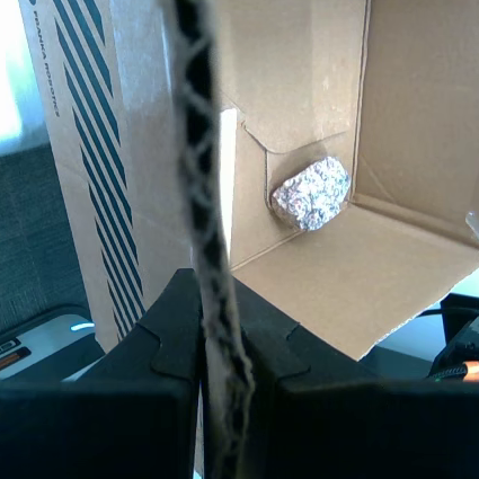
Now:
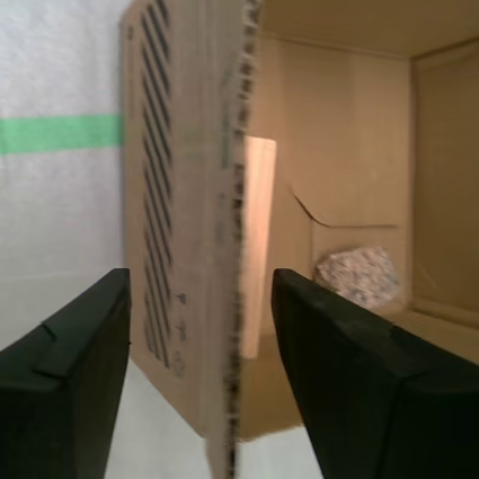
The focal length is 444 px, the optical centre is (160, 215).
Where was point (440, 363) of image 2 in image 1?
on the gripper
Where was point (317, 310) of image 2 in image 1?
on the gripper
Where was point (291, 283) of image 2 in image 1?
on the gripper
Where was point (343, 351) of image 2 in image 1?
on the gripper
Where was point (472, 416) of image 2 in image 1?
on the gripper
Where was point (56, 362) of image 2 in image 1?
on the gripper
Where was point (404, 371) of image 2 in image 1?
on the gripper
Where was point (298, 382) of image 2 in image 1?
on the gripper
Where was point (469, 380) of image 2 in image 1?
on the gripper
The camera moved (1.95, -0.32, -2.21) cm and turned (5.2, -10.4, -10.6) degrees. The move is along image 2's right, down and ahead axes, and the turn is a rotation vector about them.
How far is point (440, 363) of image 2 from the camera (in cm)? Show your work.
Match in image 1: it moves with the camera, so can't triangulate
Estimated depth ≈ 6.1 cm
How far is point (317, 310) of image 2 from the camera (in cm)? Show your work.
Match in image 1: it moves with the camera, so can't triangulate
Estimated depth ≈ 8.0 cm
